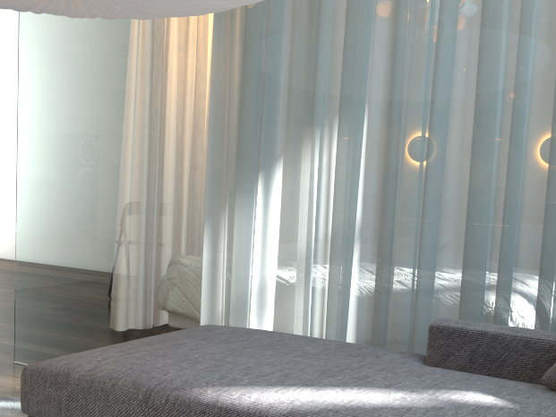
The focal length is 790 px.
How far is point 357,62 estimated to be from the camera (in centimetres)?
297

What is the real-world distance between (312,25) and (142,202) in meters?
1.06

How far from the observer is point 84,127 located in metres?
3.64

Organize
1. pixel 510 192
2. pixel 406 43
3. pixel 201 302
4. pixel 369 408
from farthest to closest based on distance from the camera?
pixel 201 302
pixel 406 43
pixel 510 192
pixel 369 408

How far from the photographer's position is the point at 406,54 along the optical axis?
2878 millimetres

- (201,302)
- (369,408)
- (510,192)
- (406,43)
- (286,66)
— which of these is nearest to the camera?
(369,408)

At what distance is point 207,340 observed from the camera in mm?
2556

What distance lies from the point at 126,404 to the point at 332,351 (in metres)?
0.73

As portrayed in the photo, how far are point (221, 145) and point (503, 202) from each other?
116 centimetres

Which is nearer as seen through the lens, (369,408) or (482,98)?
(369,408)

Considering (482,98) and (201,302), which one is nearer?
(482,98)

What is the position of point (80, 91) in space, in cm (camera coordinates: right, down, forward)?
(-91, -54, 366)

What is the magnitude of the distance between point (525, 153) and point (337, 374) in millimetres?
1038

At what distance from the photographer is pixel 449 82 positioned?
2803 mm

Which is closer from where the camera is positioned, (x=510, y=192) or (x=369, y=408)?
(x=369, y=408)

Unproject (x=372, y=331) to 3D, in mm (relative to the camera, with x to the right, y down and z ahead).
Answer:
(348, 457, 2938)

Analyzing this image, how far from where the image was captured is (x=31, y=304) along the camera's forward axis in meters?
3.83

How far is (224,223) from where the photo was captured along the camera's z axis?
3263mm

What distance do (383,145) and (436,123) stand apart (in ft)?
0.68

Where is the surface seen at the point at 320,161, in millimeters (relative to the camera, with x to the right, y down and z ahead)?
(162, -177, 3044)

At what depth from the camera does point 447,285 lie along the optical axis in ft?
9.19

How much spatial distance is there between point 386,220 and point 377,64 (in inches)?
22.1

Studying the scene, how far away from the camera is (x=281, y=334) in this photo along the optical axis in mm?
2756
